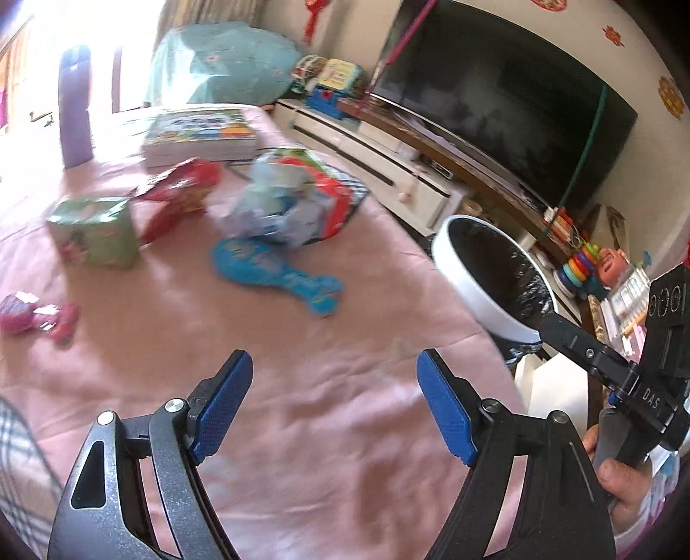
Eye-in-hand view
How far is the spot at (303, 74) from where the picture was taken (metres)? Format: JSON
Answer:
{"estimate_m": 1.219}
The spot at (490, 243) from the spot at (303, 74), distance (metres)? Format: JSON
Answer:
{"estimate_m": 1.521}
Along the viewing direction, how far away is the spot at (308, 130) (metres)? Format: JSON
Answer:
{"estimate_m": 1.275}
